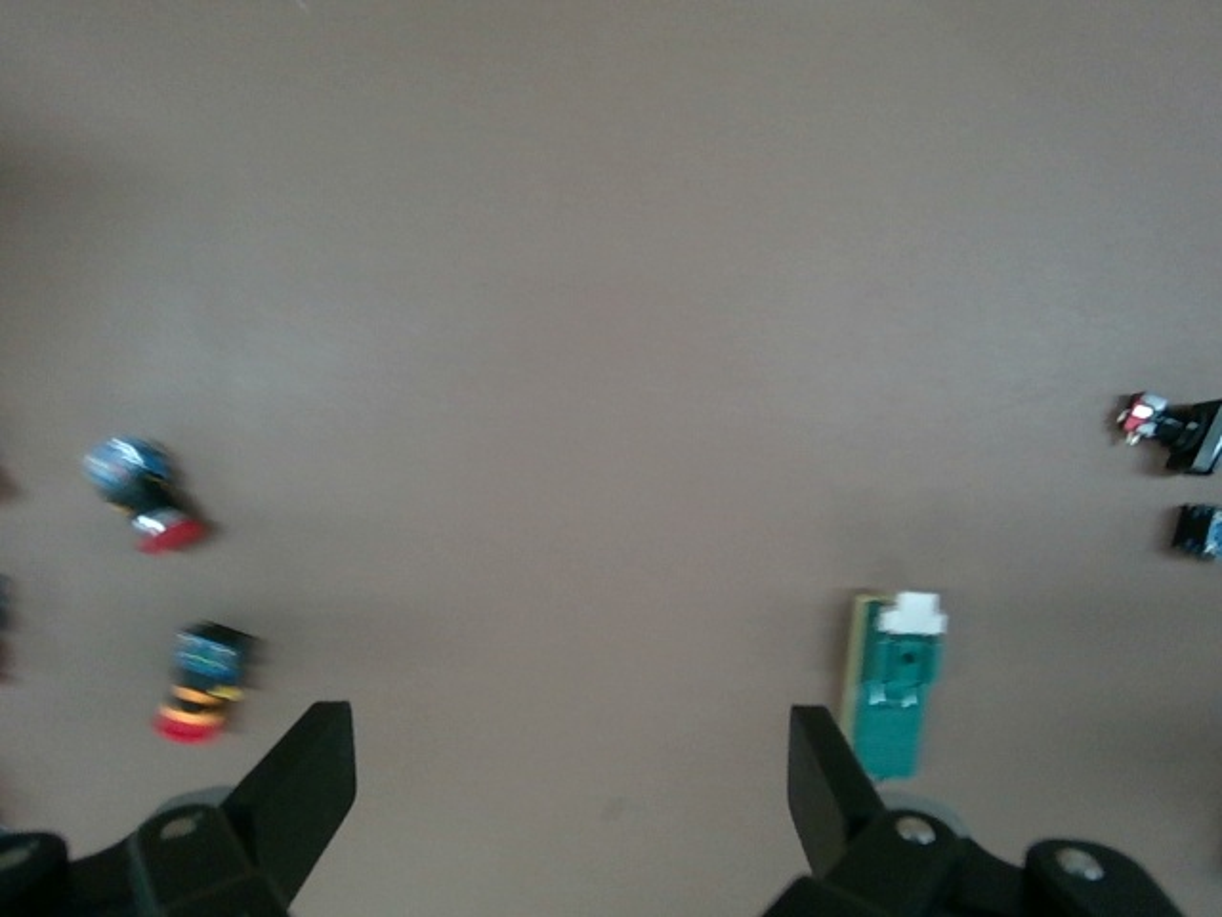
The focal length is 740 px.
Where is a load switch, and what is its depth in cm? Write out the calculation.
Pixel: (896, 677)
Endpoints: (842, 676), (930, 691)
Apparent size = sqrt((930 - 842)**2 + (691 - 676)**2) = 89 px
Physical size ~ 5.7 cm
Depth = focal length * physical size / apparent size = 740 * 5.7 / 89 = 47.4 cm
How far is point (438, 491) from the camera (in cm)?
52.0
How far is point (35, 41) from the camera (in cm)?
50.3
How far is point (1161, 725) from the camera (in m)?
0.53
